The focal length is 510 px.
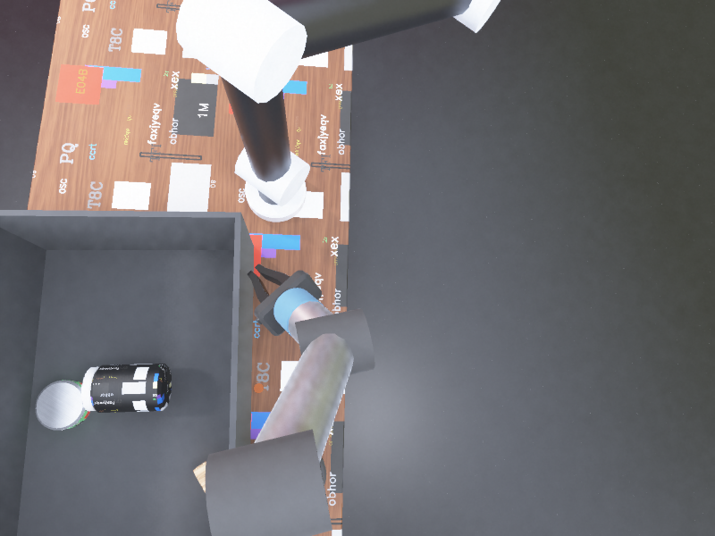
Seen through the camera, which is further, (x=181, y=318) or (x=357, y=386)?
(x=357, y=386)

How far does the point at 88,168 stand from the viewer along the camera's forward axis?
1017 millimetres

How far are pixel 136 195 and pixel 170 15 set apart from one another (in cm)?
41.4

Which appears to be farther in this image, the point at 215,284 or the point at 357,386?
the point at 357,386

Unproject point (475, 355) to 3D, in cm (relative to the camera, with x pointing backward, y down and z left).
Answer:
(-183.5, 31.5, -42.7)

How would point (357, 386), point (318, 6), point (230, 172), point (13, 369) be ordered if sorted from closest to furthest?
1. point (318, 6)
2. point (13, 369)
3. point (230, 172)
4. point (357, 386)

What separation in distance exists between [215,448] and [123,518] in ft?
0.626

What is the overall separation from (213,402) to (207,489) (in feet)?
2.054

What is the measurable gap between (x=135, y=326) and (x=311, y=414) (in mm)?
647

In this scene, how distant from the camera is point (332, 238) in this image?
1040 millimetres

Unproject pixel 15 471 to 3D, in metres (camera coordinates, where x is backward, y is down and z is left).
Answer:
(-0.867, 0.347, 0.583)

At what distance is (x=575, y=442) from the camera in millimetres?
1808

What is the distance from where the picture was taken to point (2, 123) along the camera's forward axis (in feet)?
5.993

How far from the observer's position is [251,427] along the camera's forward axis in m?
0.949

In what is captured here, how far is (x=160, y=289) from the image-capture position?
3.216 feet

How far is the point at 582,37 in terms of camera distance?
2.163 metres

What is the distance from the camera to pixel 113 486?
2.960ft

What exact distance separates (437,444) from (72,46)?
1547 mm

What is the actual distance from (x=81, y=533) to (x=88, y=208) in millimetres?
592

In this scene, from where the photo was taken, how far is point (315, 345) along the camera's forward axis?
1.805ft

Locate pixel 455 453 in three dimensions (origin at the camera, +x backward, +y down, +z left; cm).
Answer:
(-175.7, 64.1, -33.8)

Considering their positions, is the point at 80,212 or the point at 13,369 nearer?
the point at 80,212

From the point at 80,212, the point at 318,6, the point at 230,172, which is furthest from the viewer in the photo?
the point at 230,172
